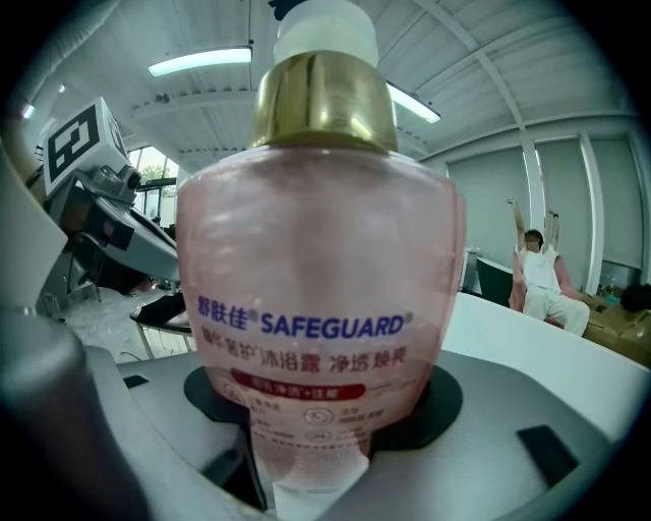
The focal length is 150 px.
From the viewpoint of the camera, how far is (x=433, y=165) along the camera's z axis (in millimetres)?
2550

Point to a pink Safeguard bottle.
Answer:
[316, 285]

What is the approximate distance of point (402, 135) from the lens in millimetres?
2151

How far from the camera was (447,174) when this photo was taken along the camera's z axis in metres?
2.34
